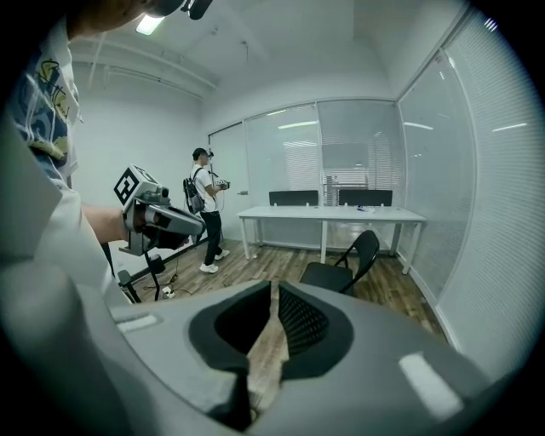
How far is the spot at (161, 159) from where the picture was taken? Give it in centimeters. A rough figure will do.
165
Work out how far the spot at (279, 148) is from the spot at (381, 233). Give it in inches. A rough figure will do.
82
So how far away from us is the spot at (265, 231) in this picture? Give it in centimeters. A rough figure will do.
238
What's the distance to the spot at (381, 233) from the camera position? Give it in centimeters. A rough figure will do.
165
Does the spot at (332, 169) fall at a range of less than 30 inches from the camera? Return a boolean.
false
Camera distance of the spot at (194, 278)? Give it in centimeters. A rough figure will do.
152
